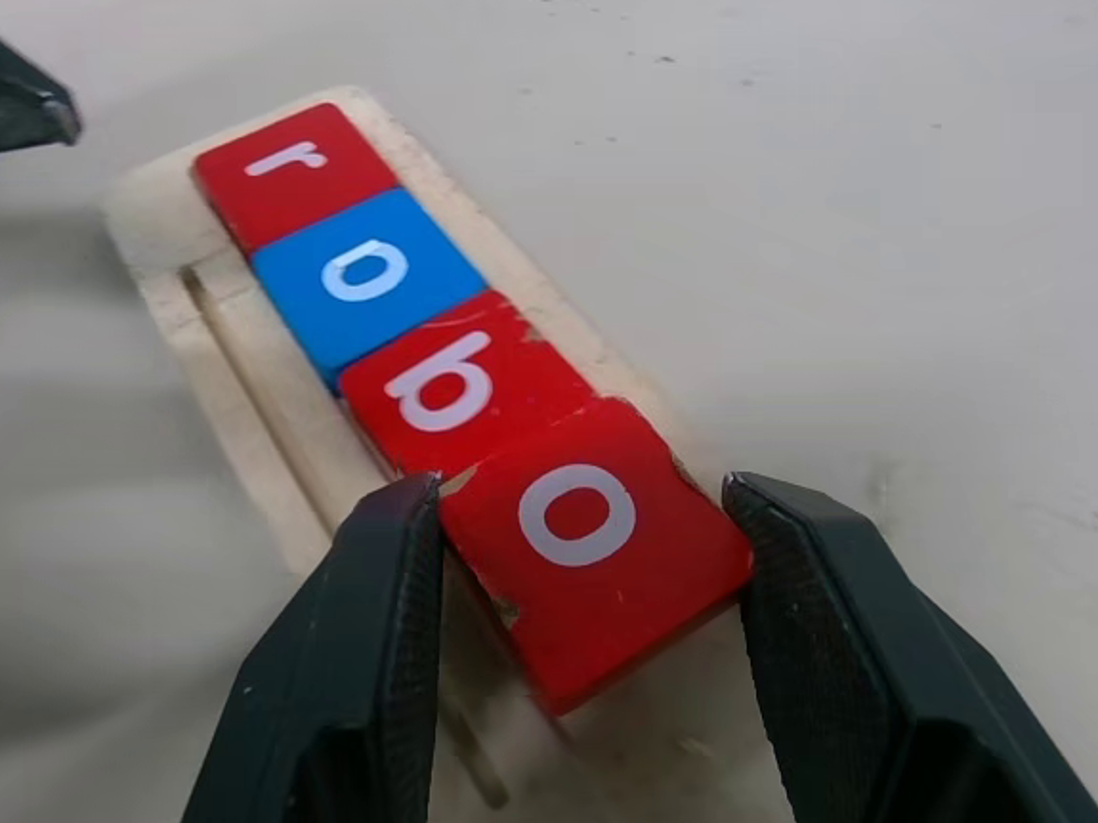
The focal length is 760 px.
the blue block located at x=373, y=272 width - 0.03 metres.
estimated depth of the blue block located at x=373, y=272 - 0.13 metres.
